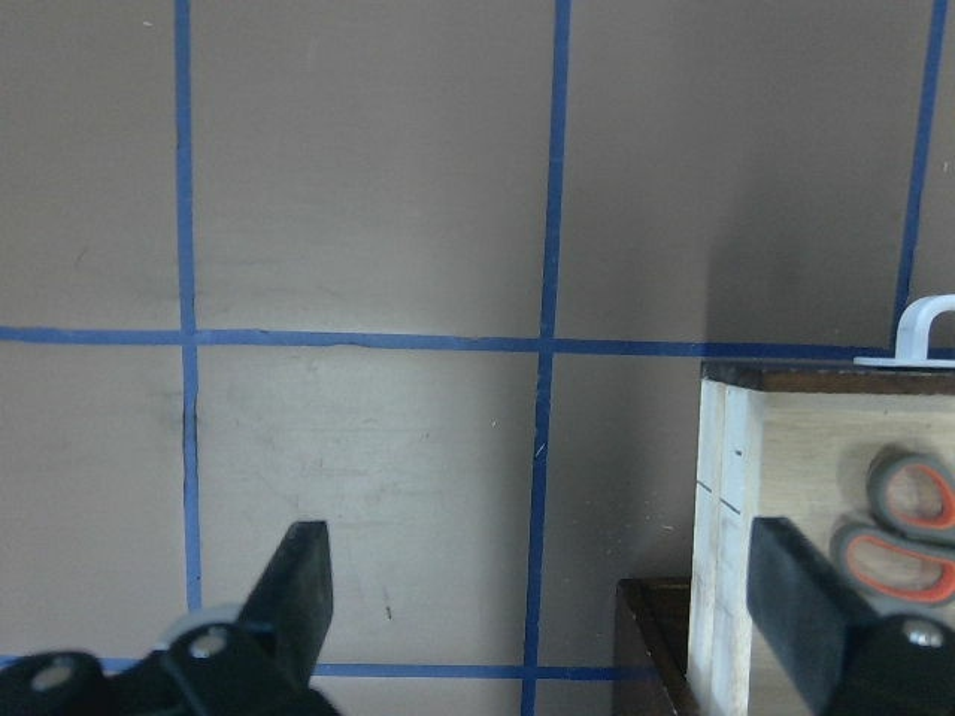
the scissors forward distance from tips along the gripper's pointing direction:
0.192 meters
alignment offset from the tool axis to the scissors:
0.200 meters right and 0.108 meters down
